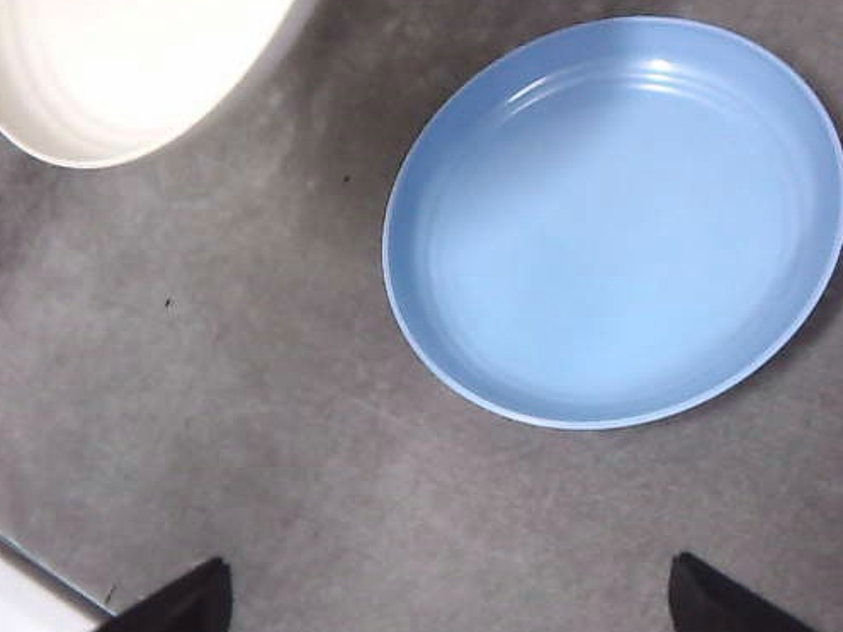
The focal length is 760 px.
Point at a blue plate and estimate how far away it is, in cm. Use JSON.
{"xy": [617, 223], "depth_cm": 35.4}
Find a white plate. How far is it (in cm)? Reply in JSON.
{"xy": [114, 70], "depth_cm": 33.6}
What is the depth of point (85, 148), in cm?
31.5
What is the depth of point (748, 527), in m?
0.300
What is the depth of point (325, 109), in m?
0.434
